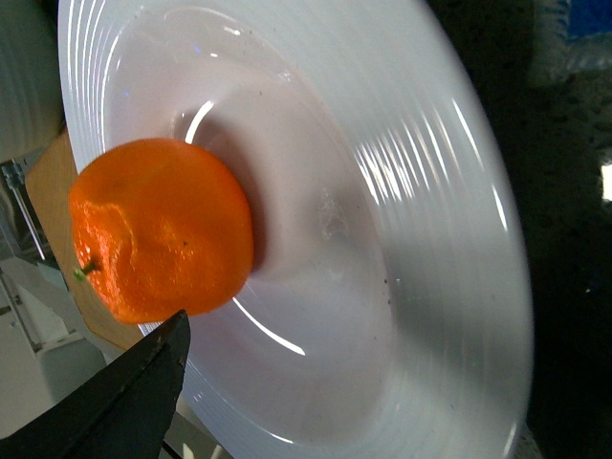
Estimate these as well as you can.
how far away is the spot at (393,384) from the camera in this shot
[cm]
10.2 cm.
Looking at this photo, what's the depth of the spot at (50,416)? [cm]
6.4 cm.
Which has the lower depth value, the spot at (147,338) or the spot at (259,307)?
The spot at (147,338).
